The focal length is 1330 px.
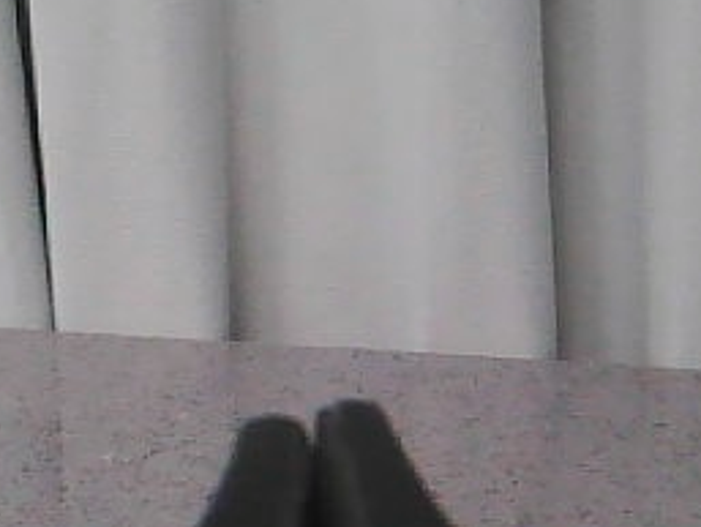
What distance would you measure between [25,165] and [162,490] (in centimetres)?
22.8

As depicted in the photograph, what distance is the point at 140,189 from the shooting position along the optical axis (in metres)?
0.679

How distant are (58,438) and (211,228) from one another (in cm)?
14.5

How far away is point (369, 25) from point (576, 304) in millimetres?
173

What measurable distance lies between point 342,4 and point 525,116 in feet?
0.347

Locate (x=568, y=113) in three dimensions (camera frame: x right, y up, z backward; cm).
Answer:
(10.6, 7.3, -64.6)

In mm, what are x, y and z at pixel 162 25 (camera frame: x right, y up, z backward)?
(-93, 117, -650)

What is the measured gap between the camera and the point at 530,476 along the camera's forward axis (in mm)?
554

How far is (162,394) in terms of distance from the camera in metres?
0.635

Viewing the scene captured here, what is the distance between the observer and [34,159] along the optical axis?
70.2cm

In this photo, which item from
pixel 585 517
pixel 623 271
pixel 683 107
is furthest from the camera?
pixel 623 271

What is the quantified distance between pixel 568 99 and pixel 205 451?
0.788 ft

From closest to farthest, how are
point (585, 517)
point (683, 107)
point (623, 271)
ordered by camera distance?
point (585, 517)
point (683, 107)
point (623, 271)

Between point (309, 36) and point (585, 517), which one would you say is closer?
point (585, 517)

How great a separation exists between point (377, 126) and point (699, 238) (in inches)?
6.40

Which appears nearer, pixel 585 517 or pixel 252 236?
pixel 585 517

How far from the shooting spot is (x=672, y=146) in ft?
2.051

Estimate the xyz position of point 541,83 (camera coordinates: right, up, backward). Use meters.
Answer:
(0.092, 0.086, -0.638)

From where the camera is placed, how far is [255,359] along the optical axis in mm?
673

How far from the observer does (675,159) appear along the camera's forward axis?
62.6cm

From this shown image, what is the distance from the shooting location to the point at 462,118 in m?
0.636

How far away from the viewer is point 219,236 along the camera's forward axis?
0.692m
